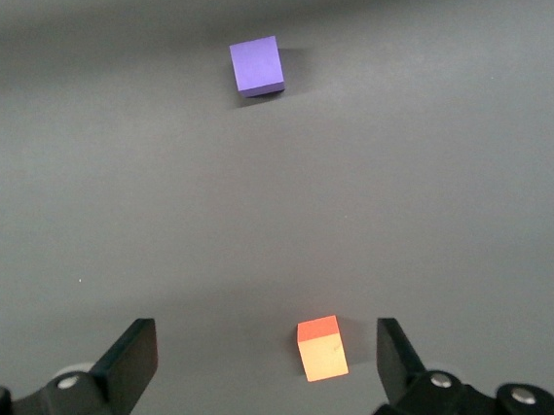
**What distance is the purple block at (258, 65) from the camera at? Reply in plain English.**
Looking through the camera, the purple block at (258, 65) is about 49.6 centimeters away.

**What distance is the orange block at (321, 348) from the camera at? Reply in plain English.**
Looking through the camera, the orange block at (321, 348) is about 54.6 centimeters away.

**What distance is the point at (498, 382) from the camera at? Reply in plain English.**
Looking through the camera, the point at (498, 382) is about 59.6 centimeters away.

**What distance is the point at (5, 362) from the camera at? Reply in plain English.**
Looking through the camera, the point at (5, 362) is about 63.3 centimeters away.

**What distance is the point at (246, 402) from the camera at? Reply in plain English.**
Looking through the camera, the point at (246, 402) is about 62.3 centimeters away.

**What distance is the point at (272, 53) from the camera at? Reply in plain English.**
Looking through the camera, the point at (272, 53) is about 49.2 centimeters away.

**More than 100 centimeters between the camera and the point at (86, 159)?**
no

